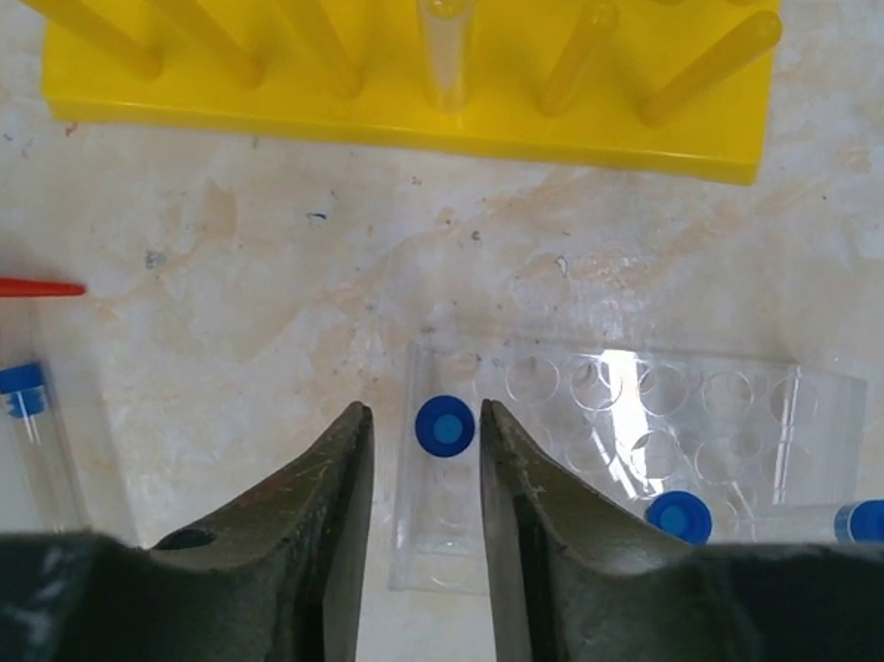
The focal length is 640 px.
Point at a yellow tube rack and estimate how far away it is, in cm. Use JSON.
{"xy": [621, 56], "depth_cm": 19.7}
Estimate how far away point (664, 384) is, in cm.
21.7
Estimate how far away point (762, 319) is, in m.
0.215
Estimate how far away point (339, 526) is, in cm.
8.6
